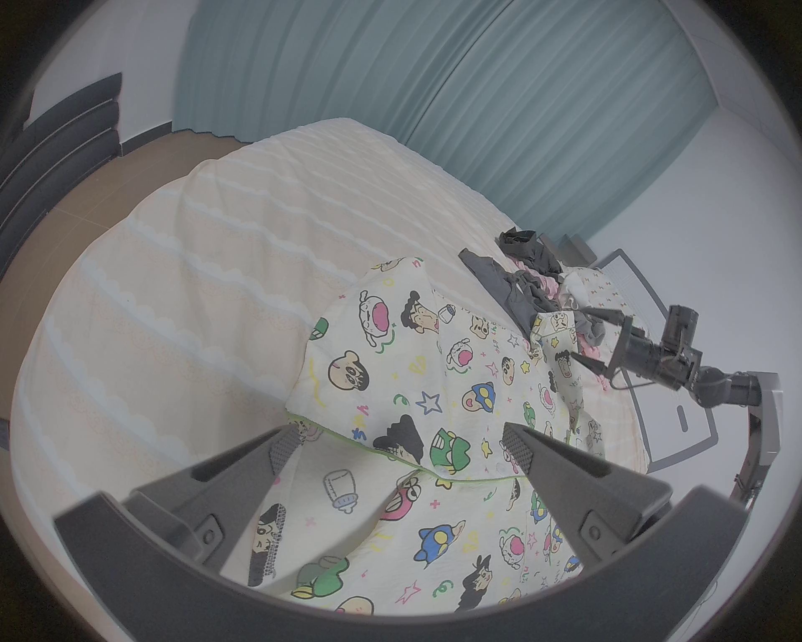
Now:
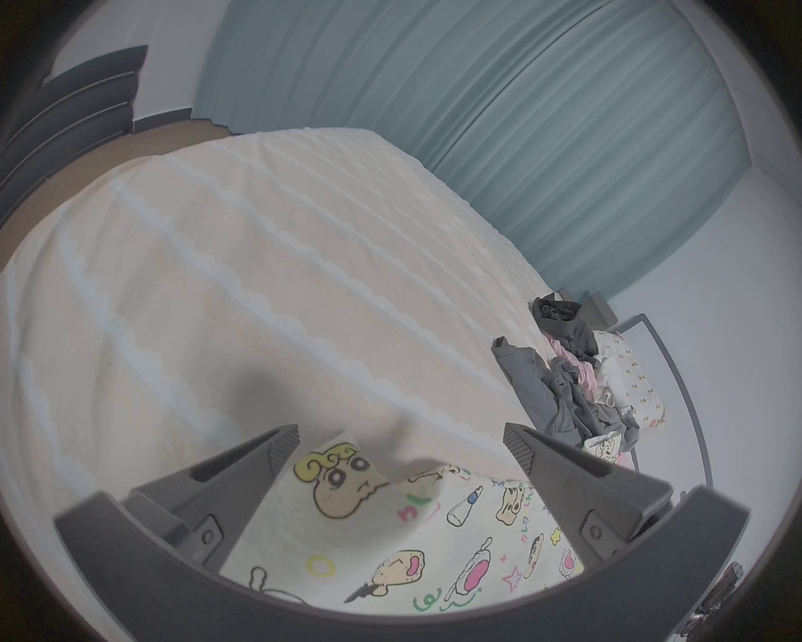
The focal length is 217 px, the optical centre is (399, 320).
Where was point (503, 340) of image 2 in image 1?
[465, 250]
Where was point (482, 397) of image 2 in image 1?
[452, 275]
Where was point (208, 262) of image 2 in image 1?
[297, 209]
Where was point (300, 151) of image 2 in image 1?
[309, 147]
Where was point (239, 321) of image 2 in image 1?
[322, 231]
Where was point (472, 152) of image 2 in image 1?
[439, 122]
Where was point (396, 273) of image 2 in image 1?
[390, 214]
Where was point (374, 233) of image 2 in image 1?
[373, 194]
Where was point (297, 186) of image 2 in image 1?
[320, 171]
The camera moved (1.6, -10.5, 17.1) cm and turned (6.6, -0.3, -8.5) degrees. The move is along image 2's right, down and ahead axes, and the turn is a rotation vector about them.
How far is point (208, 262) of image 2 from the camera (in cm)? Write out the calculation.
Same point in image 1: (297, 209)
Lens distortion: too large to triangulate
Estimated depth ≈ 12.4 cm
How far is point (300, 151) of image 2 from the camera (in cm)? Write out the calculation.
Same point in image 1: (309, 147)
Lens distortion: too large to triangulate
Estimated depth ≈ 29.5 cm
